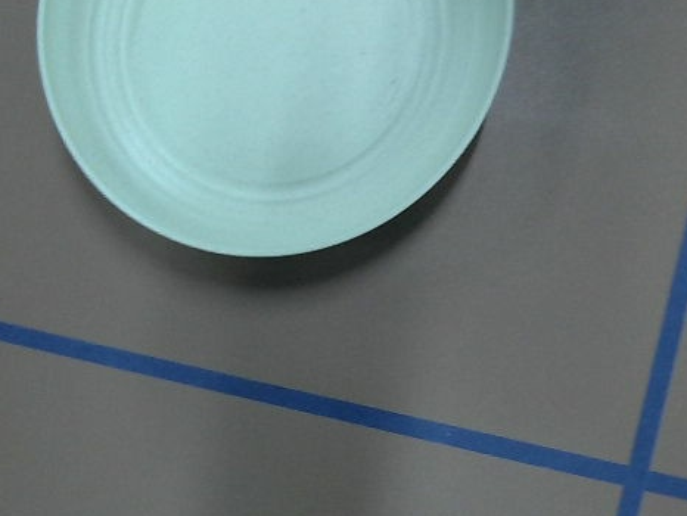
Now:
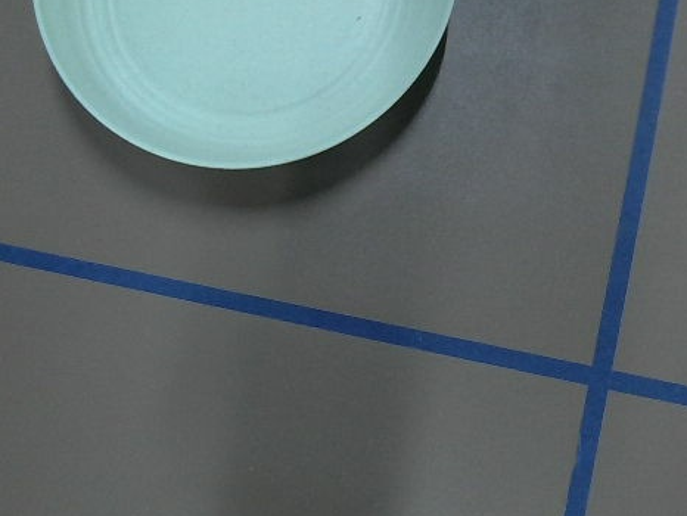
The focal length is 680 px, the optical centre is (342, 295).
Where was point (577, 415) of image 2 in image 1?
out of view
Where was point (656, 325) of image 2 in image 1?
out of view
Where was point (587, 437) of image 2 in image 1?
out of view
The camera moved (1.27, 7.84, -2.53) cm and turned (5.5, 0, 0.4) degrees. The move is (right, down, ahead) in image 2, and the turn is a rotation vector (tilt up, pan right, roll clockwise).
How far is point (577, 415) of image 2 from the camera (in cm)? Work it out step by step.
In image 1: out of view, so can't triangulate
Depth ≈ 35.0 cm
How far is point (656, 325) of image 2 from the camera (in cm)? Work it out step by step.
In image 1: out of view, so can't triangulate
Depth ≈ 35.1 cm
